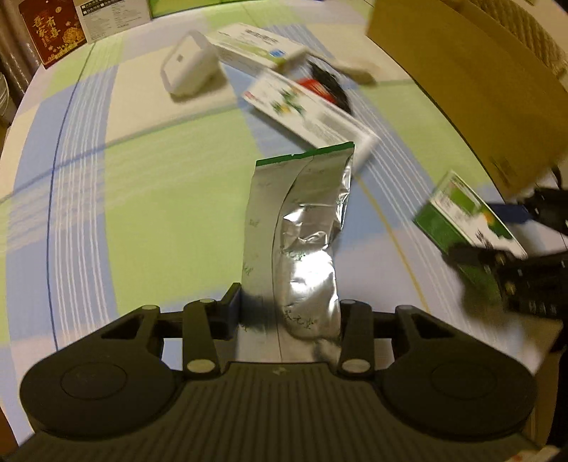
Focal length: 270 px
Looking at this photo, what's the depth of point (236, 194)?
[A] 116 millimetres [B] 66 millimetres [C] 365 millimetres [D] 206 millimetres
D
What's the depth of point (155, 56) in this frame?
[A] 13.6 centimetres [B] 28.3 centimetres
B
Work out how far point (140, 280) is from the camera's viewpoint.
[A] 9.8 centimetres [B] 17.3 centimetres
B
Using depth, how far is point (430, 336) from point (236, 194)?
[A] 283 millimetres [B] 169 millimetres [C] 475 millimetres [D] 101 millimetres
B
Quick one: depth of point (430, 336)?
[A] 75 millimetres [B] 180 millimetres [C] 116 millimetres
A
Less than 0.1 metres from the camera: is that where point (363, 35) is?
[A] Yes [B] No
B
